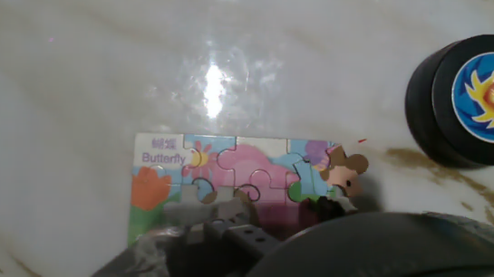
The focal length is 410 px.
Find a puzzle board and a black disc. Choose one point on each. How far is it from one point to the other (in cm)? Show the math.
Puzzle board: pixel (269, 167), depth ≈ 25.8 cm
Black disc: pixel (450, 87), depth ≈ 22.7 cm
Offset across the image ≈ 10.7 cm
Depth offset = 25.8 - 22.7 = 3.1 cm
Total distance = √(offset across the image² + depth offset²) = √(10.7² + 3.1²) = 11.1 cm
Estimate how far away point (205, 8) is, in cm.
26.6
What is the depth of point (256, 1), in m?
0.27
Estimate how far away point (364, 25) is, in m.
0.27
